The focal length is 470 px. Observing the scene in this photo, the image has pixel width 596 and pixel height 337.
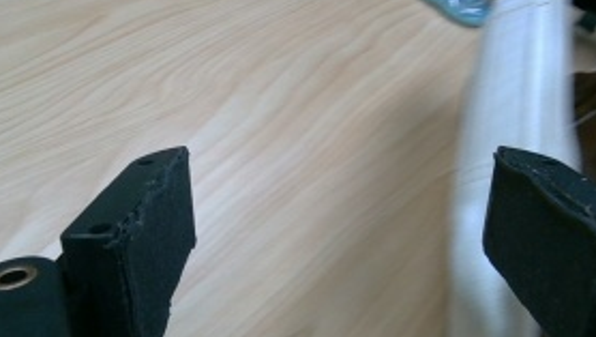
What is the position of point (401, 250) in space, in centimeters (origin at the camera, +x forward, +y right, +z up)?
(24.2, 5.5, -4.3)

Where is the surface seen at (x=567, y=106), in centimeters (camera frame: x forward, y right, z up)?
(16.2, 9.5, 2.2)

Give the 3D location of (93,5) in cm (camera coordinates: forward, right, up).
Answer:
(31.4, -13.5, 10.7)

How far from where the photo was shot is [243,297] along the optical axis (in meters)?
0.207

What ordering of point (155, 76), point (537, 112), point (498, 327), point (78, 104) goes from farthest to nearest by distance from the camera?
point (155, 76), point (78, 104), point (537, 112), point (498, 327)

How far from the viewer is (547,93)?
16.6 cm

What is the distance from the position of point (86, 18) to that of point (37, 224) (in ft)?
0.511

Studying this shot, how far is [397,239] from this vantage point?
24.6 cm

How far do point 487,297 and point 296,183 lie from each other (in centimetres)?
13.6

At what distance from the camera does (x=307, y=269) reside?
0.729 feet

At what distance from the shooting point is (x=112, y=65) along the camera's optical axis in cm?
28.2

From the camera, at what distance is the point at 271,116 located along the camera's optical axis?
0.932ft

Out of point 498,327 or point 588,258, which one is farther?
point 498,327

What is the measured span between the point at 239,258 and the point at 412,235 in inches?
3.76

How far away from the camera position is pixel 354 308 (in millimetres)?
214

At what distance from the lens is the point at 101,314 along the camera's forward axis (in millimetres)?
73

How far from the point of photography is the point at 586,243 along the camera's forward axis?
7.2cm

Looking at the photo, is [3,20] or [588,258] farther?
[3,20]

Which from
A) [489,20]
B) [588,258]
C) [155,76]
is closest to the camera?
[588,258]

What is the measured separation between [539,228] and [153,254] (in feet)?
0.231

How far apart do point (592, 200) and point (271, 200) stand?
179 millimetres

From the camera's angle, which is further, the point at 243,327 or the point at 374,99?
the point at 374,99

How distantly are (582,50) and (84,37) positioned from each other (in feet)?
1.412
